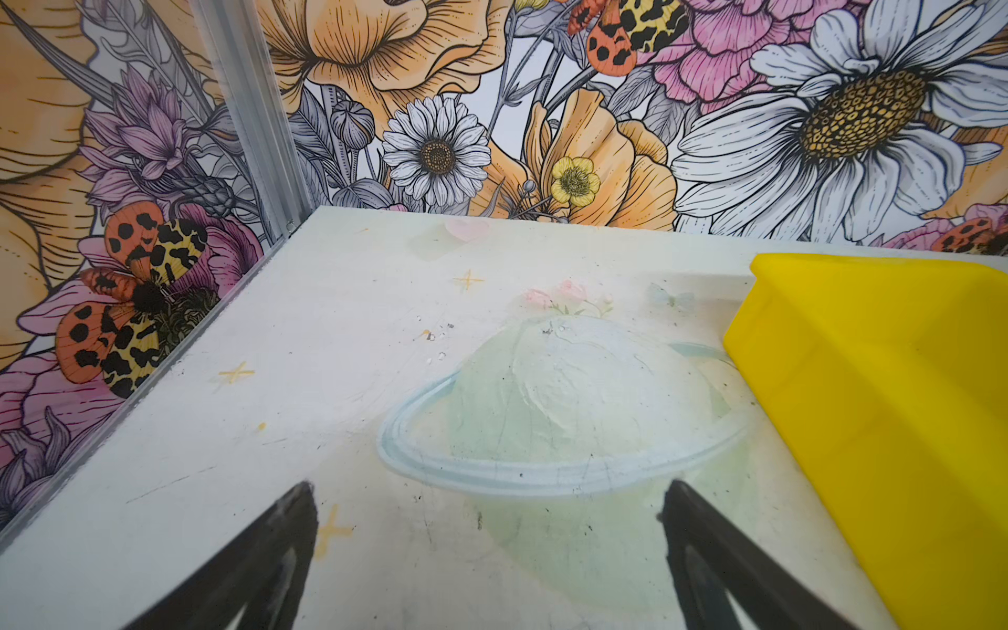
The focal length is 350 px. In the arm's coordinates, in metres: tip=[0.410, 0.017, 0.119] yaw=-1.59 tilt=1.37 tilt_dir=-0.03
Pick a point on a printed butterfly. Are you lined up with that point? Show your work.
Printed butterfly: pixel (106, 335)
Where the gripper would land, going straight down: (481, 623)
Error right in the picture ≈ -0.286 m
Error up in the picture ≈ 0.158 m
Picture right, in the arm's axes = (cos(yaw), sin(yaw)) = (cos(-1.59), sin(-1.59)) = (-0.019, -1.000)
Picture up, in the arm's axes = (-sin(yaw), cos(yaw)) = (1.000, -0.019)
Move = error right * picture right + error up * picture up = -0.286 * (-0.019, -1.000) + 0.158 * (1.000, -0.019) = (0.163, 0.283) m
Goal = tip + move = (0.410, 0.017) + (0.163, 0.283) = (0.573, 0.300) m
Distance to move = sqrt(0.163^2 + 0.283^2) = 0.327 m
Lined up (within 0.02 m)? 0.327 >= 0.02, so no
